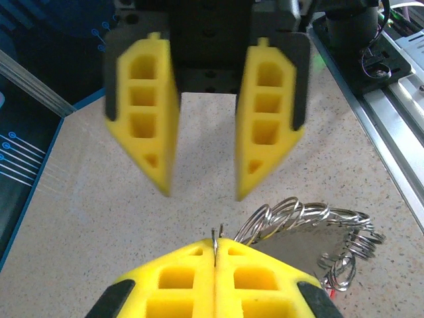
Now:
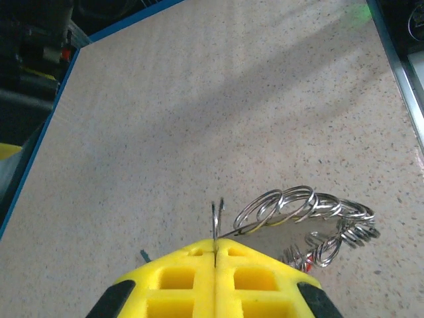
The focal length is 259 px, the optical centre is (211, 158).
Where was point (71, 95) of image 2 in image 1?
[55, 162]
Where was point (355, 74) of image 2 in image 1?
[320, 116]
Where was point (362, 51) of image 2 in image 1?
[323, 95]
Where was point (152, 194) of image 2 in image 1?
[138, 258]
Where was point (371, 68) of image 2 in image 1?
[334, 110]
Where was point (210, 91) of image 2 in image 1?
[188, 146]
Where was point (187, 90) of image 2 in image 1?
hidden
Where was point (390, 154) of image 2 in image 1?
[366, 189]
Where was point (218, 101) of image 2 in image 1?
[197, 155]
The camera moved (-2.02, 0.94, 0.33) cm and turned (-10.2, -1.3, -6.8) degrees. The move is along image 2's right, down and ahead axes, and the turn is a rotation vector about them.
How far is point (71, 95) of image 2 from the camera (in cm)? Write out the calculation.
Same point in image 1: (55, 162)
Lens distortion: small
Corrected for the turn = (55, 162) rotated by (10.2, 1.3, 6.8) degrees = (63, 97)
Disparity in x = 63 - 71 = -8 px, too small to triangulate
Depth ≈ 65.7 cm
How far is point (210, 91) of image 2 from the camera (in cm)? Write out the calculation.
Same point in image 1: (188, 146)
Lens distortion: small
Corrected for the turn = (188, 146) rotated by (10.2, 1.3, 6.8) degrees = (198, 97)
Disparity in x = 198 - 210 = -12 px
Pixels from centre = 198 - 211 = -13 px
Depth = (focal length · move right - pixels from centre · move ahead) / disparity = (259 · (-2.02) - (-13) · 0.33) / (-12) = (-523.18 - (-4.29)) / (-12) = -518.89 / (-12) = 43.2 cm
